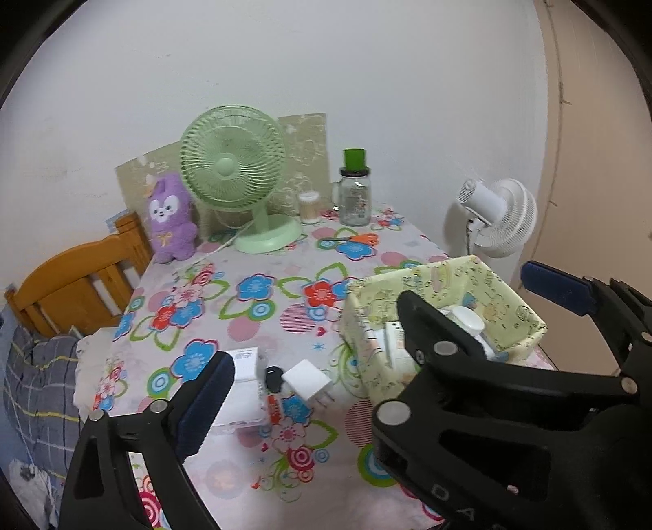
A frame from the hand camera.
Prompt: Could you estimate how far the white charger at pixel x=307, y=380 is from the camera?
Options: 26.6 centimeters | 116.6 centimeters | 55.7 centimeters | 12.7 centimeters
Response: 26.6 centimeters

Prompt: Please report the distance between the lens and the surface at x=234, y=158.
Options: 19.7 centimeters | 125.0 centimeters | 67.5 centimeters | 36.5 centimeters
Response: 36.5 centimeters

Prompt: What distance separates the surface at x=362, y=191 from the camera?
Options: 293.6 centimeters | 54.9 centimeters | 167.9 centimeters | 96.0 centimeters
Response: 54.9 centimeters

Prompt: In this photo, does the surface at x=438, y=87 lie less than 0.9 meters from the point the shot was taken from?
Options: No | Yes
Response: Yes

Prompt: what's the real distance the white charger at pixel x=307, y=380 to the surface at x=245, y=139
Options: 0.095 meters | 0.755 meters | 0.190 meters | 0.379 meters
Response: 0.379 meters

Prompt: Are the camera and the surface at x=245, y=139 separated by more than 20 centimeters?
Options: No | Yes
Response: Yes

